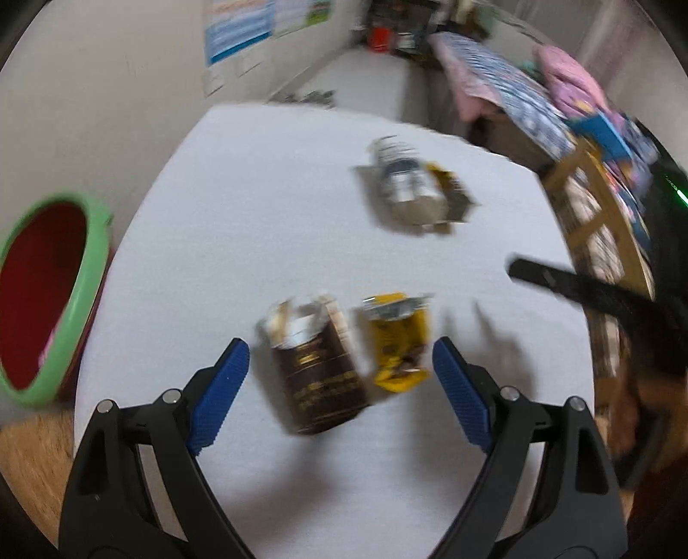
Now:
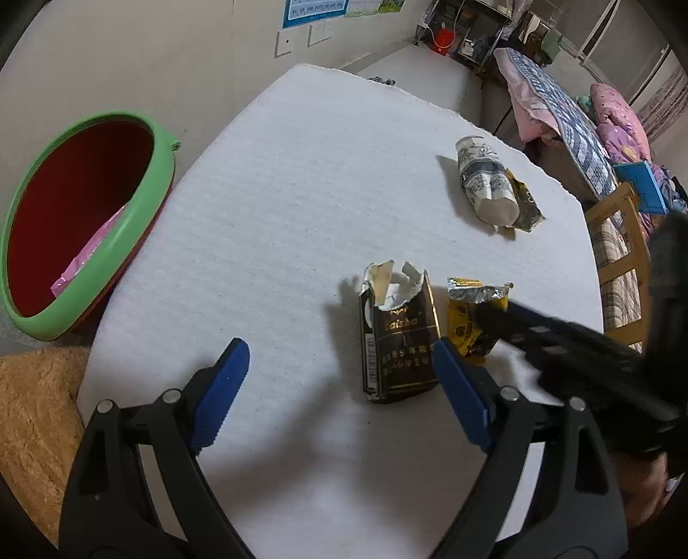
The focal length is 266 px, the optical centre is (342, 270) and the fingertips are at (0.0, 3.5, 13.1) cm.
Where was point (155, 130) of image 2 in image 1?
[87, 208]
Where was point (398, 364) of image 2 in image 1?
[317, 396]
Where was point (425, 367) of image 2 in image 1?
[345, 395]
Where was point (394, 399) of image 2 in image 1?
[324, 428]
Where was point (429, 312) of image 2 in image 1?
[340, 341]
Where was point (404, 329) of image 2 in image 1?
[317, 361]
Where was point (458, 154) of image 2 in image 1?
[371, 160]
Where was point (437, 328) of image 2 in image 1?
[353, 353]
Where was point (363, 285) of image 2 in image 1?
[271, 325]
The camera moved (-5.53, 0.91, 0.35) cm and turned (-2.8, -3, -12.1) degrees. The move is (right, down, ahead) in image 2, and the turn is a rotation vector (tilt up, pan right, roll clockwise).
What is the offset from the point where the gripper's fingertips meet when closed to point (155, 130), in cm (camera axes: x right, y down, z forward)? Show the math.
In image 1: (87, 208)
Lens distortion: too large to triangulate
Estimated depth ≈ 17.0 cm
Right of the camera ≈ -17.0 cm
Down from the camera ≈ -12.7 cm
Offset = (right, down, depth) - fingertips = (-17.0, -12.7, 17.0) - (0.0, 3.5, 13.1) = (-17.0, -16.2, 3.9) cm
If I closed now, would that point be between the fingertips? no
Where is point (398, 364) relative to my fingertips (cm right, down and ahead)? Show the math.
In image 1: (317, 396)
Lens distortion: too large to triangulate
Estimated depth ≈ 14.3 cm
Right of the camera ≈ 3.2 cm
Down from the camera ≈ 5.4 cm
Offset = (right, down, depth) - fingertips = (3.2, 5.4, 14.3) - (0.0, 3.5, 13.1) = (3.2, 1.9, 1.2) cm
If I closed now, would that point be between the fingertips? no
